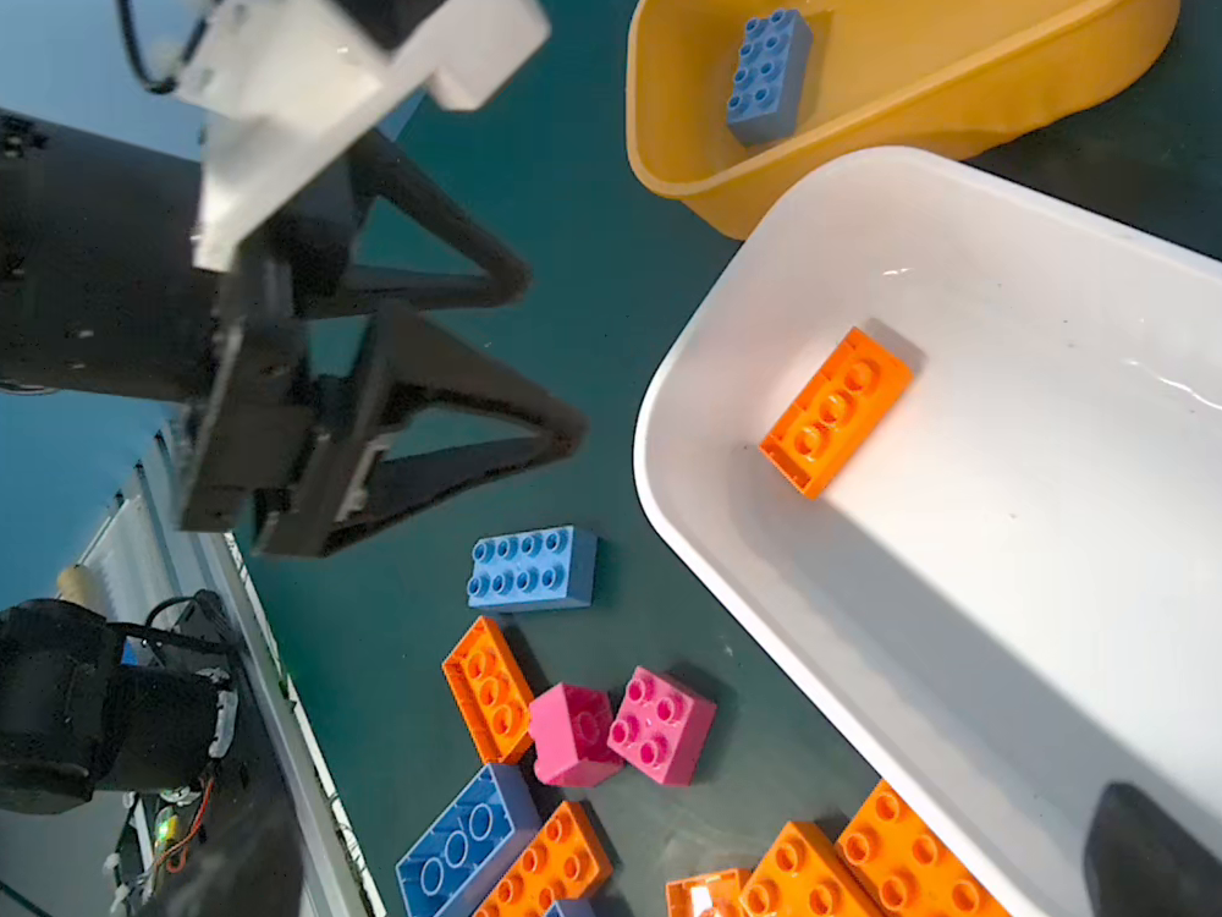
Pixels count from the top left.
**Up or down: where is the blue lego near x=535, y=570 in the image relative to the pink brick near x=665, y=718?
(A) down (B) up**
B

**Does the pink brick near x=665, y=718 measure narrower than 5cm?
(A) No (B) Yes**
B

